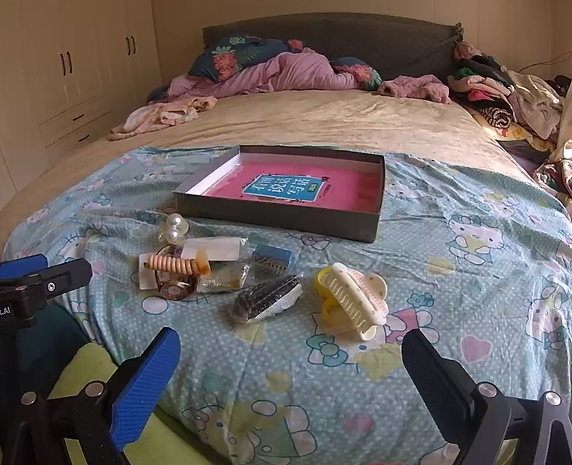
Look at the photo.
what is distance of the point at (274, 51) to the camera
Answer in centimeters. Number only.

146.1

Identify whichever of the point at (318, 344) and the point at (444, 99) lies farther from the camera.

point at (444, 99)

dist the point at (318, 344) to the point at (468, 80)? Answer in centimeters. Number only.

176.1

Can you tell me whether the point at (343, 360) or the point at (468, 80) is closer to the camera?

point at (343, 360)

